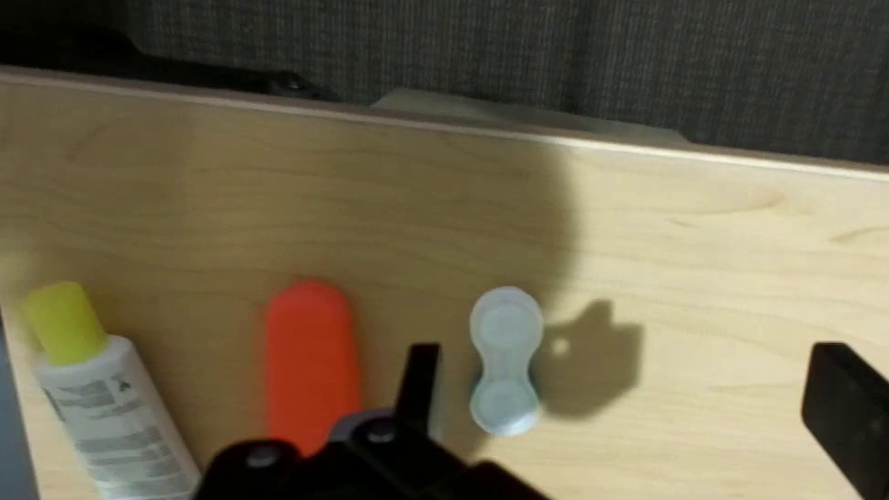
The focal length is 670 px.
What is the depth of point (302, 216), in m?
0.273
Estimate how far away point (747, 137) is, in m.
1.012
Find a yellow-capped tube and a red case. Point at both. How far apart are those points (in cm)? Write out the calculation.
Yellow-capped tube: pixel (116, 422), depth ≈ 28.3 cm
Red case: pixel (312, 356), depth ≈ 27.6 cm
Offset in the image plane ≈ 8.9 cm
Depth offset = 28.3 - 27.6 = 0.7 cm
Straight-line distance = √(offset in the image plane² + depth offset²) = √(8.9² + 0.7²) = 8.9 cm
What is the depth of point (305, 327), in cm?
27.2
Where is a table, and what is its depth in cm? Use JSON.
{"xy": [783, 273], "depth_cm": 28.0}
